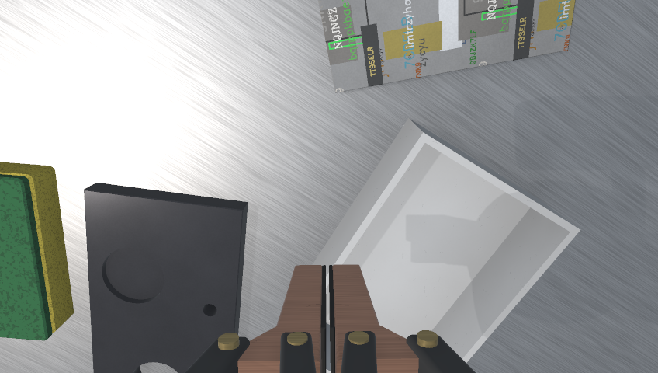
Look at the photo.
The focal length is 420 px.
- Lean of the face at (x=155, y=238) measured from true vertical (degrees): 90
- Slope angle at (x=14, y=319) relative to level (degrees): 0
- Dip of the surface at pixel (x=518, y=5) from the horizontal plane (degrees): 18
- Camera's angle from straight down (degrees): 18
